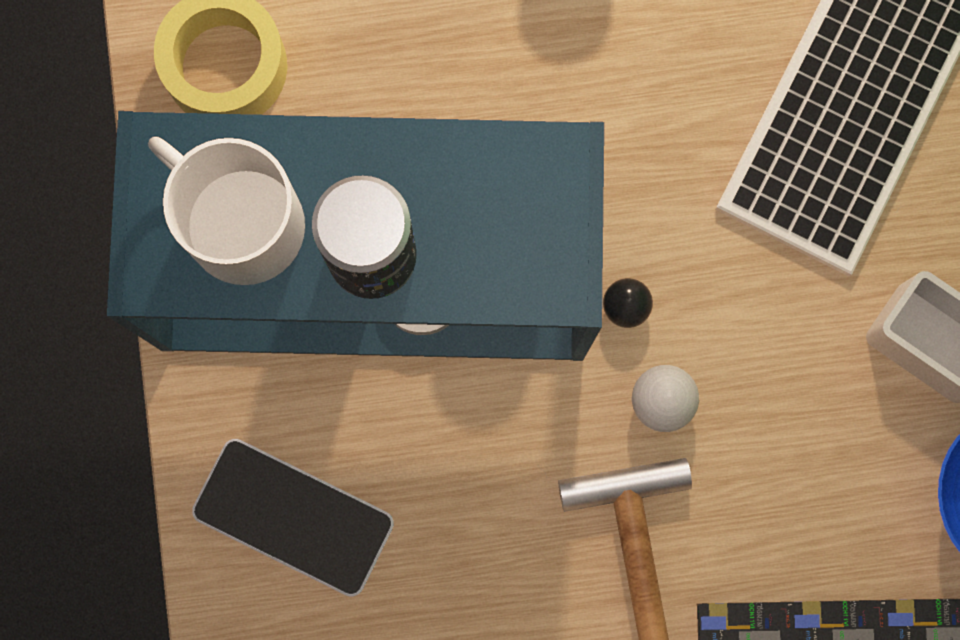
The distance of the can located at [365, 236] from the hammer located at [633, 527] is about 0.42 meters.
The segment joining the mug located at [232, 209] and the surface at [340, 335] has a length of 0.22 meters.
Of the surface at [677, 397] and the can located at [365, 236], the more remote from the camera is the surface at [677, 397].
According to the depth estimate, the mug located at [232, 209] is 1.21 meters from the camera.
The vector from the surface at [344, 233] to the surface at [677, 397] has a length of 0.39 meters.
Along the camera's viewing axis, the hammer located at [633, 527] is 1.37 meters out.
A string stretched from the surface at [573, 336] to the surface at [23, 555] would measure 1.09 meters.
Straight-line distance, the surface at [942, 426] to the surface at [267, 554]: 0.59 meters.
